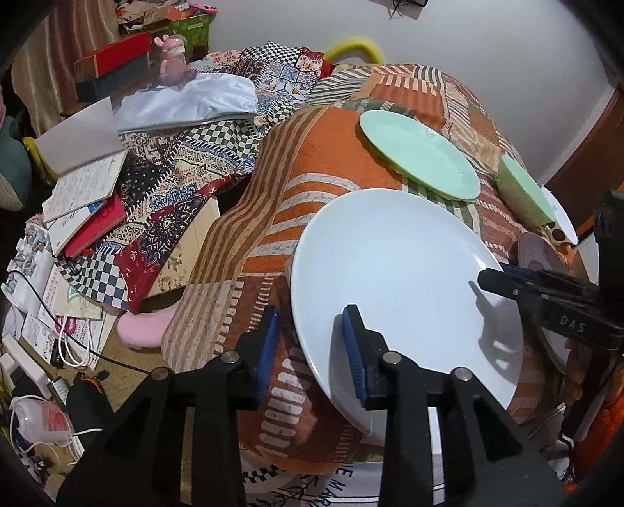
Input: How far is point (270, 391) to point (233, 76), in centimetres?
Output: around 85.0 cm
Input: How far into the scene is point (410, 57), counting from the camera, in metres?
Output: around 1.061 m
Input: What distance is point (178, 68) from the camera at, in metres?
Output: around 0.549 m
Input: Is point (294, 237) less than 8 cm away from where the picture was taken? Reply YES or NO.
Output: NO
